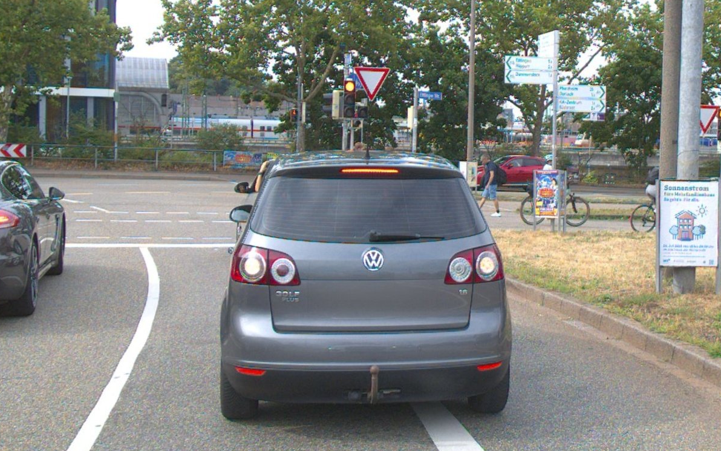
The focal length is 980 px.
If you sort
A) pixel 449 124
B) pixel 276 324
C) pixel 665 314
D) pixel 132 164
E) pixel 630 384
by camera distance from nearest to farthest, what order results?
pixel 276 324 < pixel 630 384 < pixel 665 314 < pixel 132 164 < pixel 449 124

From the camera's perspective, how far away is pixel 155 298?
1071 centimetres

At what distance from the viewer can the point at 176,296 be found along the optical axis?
10772 mm

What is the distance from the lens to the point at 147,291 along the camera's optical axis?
11.2m

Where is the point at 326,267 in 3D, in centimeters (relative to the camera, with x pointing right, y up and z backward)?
(-18, -22, -536)

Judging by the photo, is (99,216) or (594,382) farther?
(99,216)

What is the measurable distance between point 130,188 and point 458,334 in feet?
97.2

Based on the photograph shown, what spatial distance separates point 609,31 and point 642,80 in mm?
4170

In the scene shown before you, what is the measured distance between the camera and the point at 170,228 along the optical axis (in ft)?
65.2

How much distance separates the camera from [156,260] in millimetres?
14197

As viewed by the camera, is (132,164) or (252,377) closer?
(252,377)

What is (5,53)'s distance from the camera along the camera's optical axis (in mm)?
40199

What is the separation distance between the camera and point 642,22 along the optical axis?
4832 centimetres

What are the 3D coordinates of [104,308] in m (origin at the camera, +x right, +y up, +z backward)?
(-2.54, -0.78, -10.07)

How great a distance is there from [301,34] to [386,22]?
3963mm

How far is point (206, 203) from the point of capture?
27626 mm

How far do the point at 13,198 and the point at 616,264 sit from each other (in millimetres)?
7511

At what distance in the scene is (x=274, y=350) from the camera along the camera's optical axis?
536cm

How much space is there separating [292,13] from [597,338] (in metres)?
35.8

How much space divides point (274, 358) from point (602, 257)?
9229 mm

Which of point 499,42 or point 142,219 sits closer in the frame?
point 142,219

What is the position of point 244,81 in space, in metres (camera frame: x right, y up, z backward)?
(-5.25, 6.22, -44.62)

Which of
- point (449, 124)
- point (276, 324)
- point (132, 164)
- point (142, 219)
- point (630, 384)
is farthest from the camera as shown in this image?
point (449, 124)
